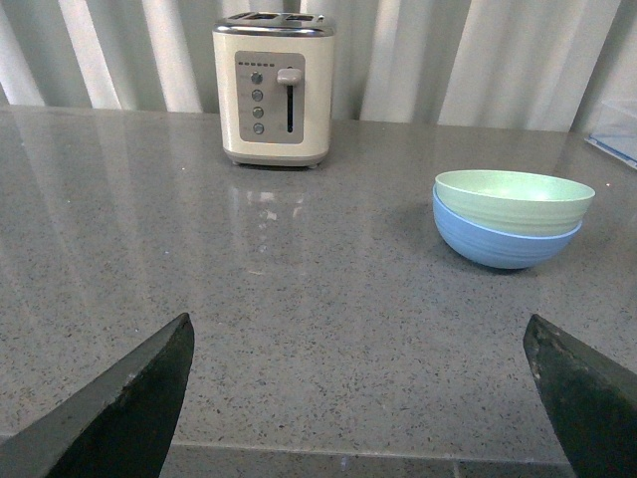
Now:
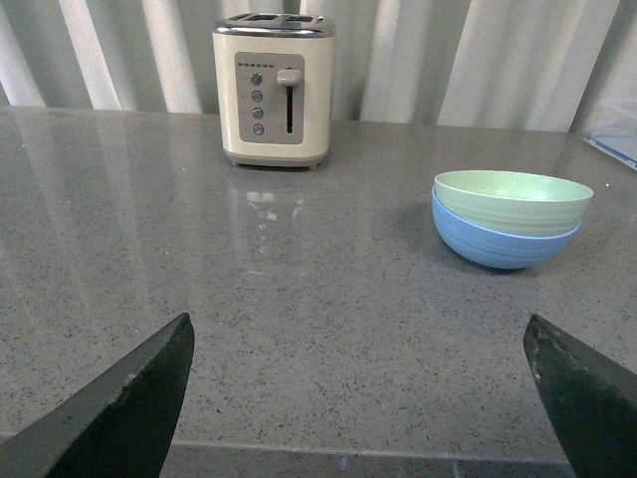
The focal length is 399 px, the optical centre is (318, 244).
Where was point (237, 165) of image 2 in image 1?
[237, 165]
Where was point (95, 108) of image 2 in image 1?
[94, 107]
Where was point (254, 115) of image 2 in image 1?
[254, 114]
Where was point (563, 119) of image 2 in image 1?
[564, 118]
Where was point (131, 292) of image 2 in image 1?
[131, 292]
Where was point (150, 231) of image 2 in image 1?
[150, 231]
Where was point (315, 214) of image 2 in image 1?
[315, 214]
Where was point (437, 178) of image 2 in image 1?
[438, 178]
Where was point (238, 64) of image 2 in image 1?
[238, 63]
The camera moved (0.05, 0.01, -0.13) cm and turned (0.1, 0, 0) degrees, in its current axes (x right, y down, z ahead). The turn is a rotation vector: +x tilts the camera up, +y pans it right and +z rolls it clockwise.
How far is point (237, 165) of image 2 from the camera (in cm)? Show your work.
In image 1: (237, 165)
Lens distortion: small
Corrected for the turn = (237, 165) rotated by (-0.1, 0, 0) degrees = (237, 166)
Parallax in y = 166 − 165 = 1 px, too small to triangulate
Depth by eye ≈ 57.3 cm
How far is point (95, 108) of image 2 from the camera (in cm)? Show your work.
In image 1: (94, 107)
Lens distortion: small
Corrected for the turn = (94, 107) rotated by (-0.1, 0, 0) degrees = (94, 108)
Parallax in x = 94 − 95 = -1 px, too small to triangulate
Depth by eye ≈ 80.3 cm
